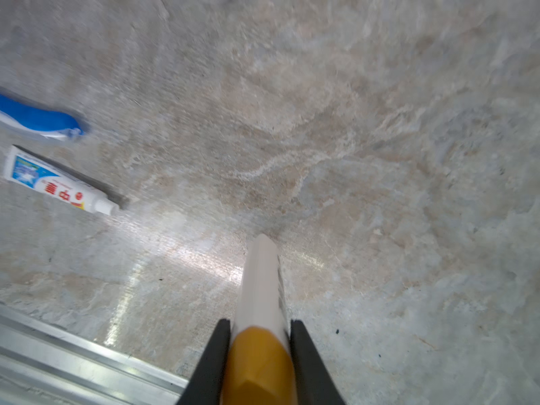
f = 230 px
Input: Depth estimate for the spot at pixel (101, 307), please.
Output: 214 mm
Input: Could you estimate how far the spot at pixel (521, 171) is from the camera?
Output: 223 mm
Input: Depth reading at the spot at pixel (246, 44)?
Output: 194 mm
Input: how far away is the spot at pixel (39, 380) from the camera in this shot
Output: 218 mm
Input: The spot at pixel (406, 36) is how far from the camera?
Output: 201 mm
Input: What distance separates the spot at pixel (354, 321) from the spot at pixel (39, 380)?
Output: 315 mm
Input: What depth would a depth sensor at the camera report for the spot at pixel (354, 321)?
Output: 232 mm
